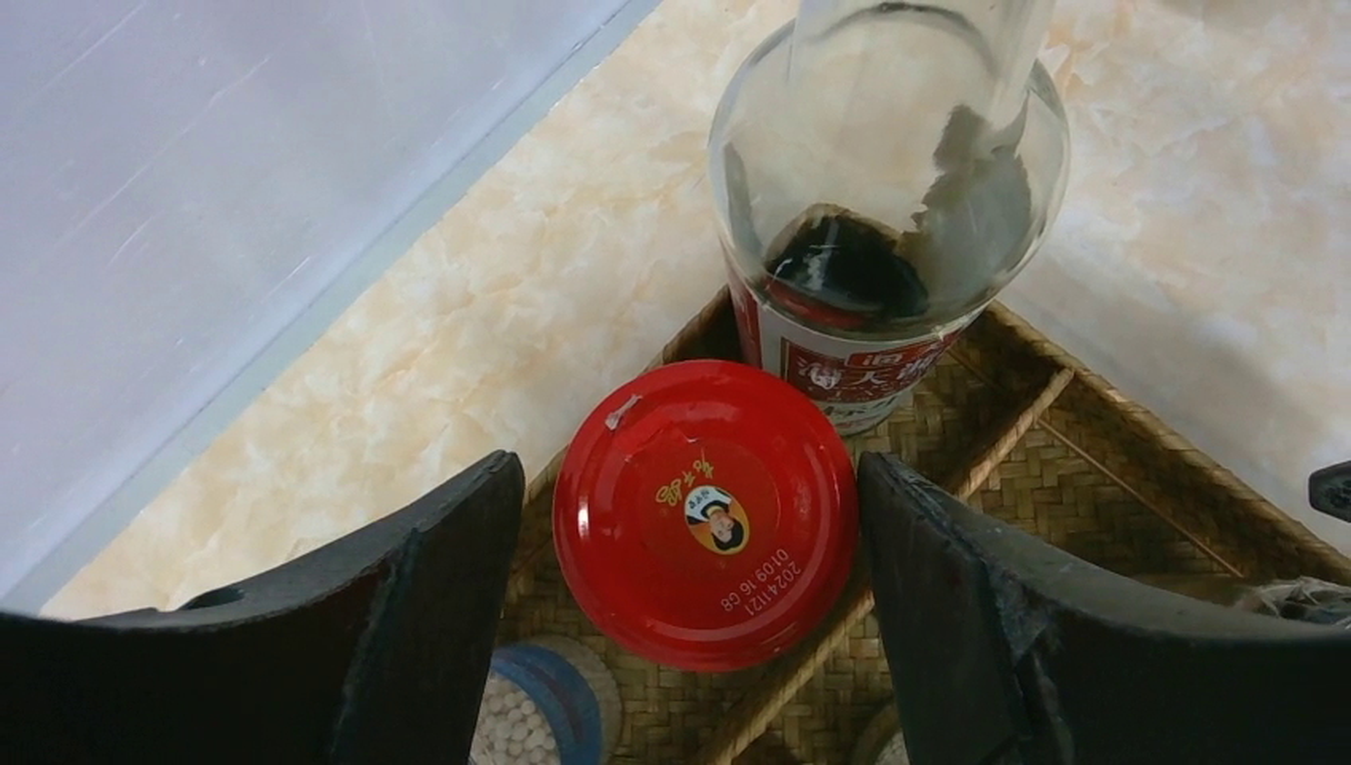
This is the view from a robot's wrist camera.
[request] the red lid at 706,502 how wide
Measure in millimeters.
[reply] Something like 63 mm.
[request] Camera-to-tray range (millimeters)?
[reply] Maybe 250 mm.
